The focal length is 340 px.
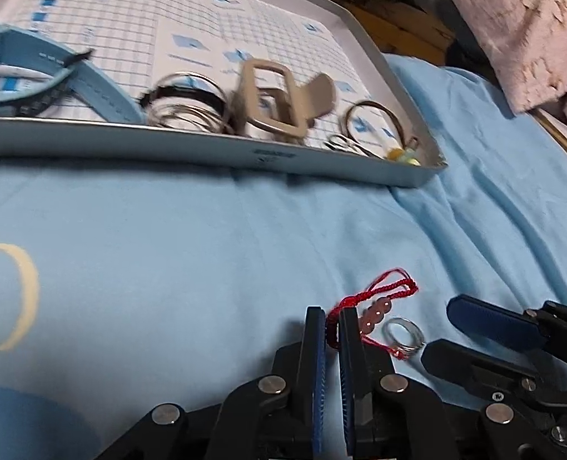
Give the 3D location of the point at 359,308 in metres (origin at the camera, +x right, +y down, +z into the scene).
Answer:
(0.034, 0.035, 0.149)

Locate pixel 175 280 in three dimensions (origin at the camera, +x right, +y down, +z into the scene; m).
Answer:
(-0.041, 0.019, 0.125)

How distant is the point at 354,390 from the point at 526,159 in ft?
1.24

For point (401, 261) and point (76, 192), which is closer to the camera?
point (76, 192)

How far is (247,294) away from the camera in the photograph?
133 mm

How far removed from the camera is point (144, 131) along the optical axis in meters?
0.13

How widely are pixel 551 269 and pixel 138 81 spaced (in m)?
0.31

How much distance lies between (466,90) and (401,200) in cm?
28.9

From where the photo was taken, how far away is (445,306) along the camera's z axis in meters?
0.17

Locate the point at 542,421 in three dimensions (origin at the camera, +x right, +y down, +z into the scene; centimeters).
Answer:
(9.1, 7.1, 8.3)

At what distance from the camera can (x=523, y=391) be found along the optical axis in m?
0.10

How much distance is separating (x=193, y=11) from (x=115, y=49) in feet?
0.31

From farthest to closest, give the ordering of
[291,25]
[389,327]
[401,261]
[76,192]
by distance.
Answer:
[291,25] → [401,261] → [389,327] → [76,192]

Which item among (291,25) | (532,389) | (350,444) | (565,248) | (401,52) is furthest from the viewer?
(401,52)

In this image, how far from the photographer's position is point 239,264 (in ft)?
0.47

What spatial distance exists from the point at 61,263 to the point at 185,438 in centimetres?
7.8

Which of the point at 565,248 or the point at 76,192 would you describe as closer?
the point at 76,192

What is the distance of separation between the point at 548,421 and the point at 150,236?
0.17 meters

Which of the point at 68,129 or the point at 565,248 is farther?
the point at 565,248

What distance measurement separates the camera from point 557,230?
228mm

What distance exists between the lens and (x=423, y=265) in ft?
0.59

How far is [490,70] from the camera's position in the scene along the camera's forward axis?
0.47 meters

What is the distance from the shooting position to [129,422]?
86 mm
